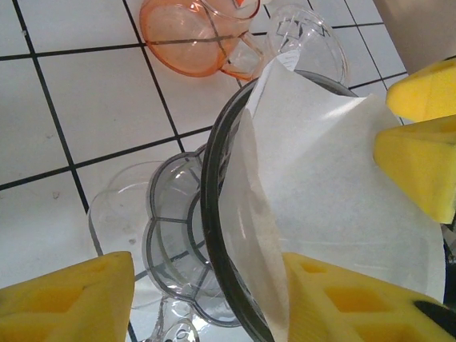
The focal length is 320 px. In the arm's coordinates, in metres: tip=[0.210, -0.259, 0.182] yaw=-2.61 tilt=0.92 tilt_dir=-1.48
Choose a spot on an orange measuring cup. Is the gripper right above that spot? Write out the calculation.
Orange measuring cup: pixel (192, 23)
Where the gripper would land: (87, 265)
Error right in the picture ≈ 0.081 m
Error up in the picture ≈ 0.255 m
Picture right, in the arm's axes = (cos(yaw), sin(yaw)) = (cos(-2.61), sin(-2.61)) = (-0.862, -0.507)
Picture up, in the arm's axes = (-sin(yaw), cos(yaw)) = (0.507, -0.862)
Move = error right · picture right + error up · picture up = 0.081 · (-0.862, -0.507) + 0.255 · (0.507, -0.862) = (0.059, -0.261) m
New position = tip + move = (0.210, -0.259) + (0.059, -0.261) = (0.269, -0.520) m
Length of the move = √(0.059² + (-0.261)²) = 0.268 m
Lined up (within 0.02 m)? 0.268 ≥ 0.02, so no
